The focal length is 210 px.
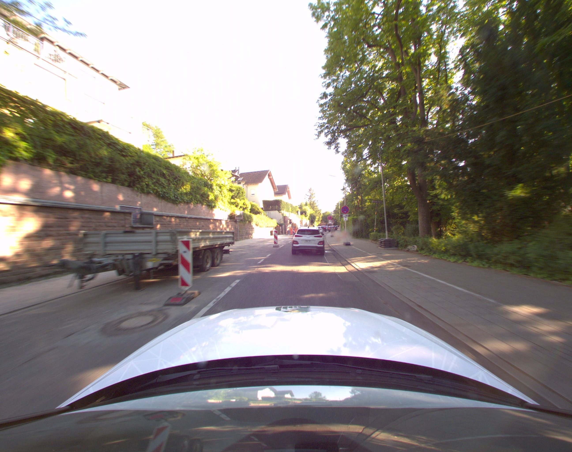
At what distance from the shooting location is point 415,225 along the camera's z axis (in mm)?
14371

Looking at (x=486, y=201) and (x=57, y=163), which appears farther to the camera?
(x=57, y=163)

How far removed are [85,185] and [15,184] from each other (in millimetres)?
2157

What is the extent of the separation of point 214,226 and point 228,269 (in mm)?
12229

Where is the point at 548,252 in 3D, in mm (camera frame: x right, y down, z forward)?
(5934, 634, 4904)

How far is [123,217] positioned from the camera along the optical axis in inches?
383

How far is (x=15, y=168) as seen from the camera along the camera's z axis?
6.55m

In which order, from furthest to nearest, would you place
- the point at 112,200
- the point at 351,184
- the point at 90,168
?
the point at 351,184 → the point at 112,200 → the point at 90,168

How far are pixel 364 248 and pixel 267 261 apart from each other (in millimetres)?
6784

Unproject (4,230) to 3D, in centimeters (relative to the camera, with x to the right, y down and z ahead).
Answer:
(-774, 16, 579)

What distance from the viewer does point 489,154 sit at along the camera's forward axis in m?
6.79

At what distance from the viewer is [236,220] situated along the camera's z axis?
2433 cm

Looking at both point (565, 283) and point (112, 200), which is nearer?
point (565, 283)

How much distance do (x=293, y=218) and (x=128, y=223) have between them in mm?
44356

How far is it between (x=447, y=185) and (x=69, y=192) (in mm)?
14097

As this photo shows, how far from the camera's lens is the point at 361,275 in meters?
6.46

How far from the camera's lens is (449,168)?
7710 millimetres

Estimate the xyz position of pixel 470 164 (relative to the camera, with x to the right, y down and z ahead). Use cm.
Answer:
(578, -191, 685)

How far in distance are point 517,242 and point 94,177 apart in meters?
15.7

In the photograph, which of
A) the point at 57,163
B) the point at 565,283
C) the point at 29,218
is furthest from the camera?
the point at 57,163

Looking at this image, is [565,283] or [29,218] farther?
[29,218]

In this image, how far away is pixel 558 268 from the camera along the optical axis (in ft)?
16.0

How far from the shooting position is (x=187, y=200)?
1600 centimetres
